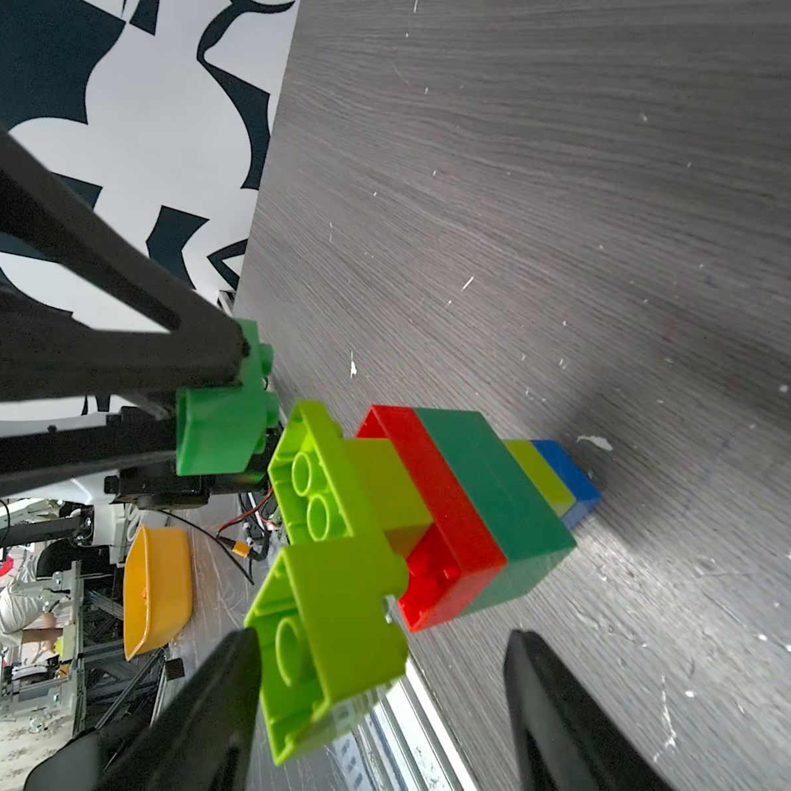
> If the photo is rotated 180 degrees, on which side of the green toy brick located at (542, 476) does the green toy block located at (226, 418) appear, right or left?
right
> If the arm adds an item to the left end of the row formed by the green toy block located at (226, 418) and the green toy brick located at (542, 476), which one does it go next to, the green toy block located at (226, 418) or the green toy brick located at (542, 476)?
the green toy block
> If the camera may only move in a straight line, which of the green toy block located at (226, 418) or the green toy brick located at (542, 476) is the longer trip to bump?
the green toy brick
